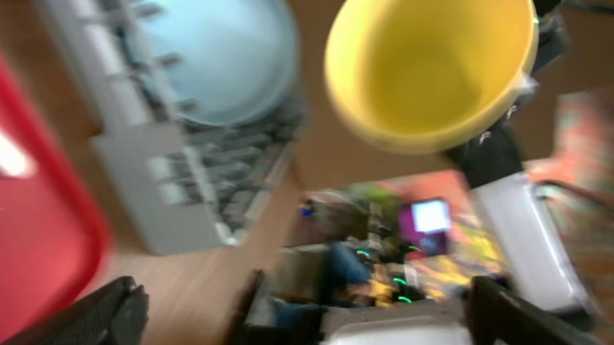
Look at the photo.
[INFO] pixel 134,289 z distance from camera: 0.091 metres.
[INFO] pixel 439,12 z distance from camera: 0.214 metres.
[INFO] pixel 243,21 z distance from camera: 0.410 metres.
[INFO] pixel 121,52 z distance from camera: 0.335 metres.
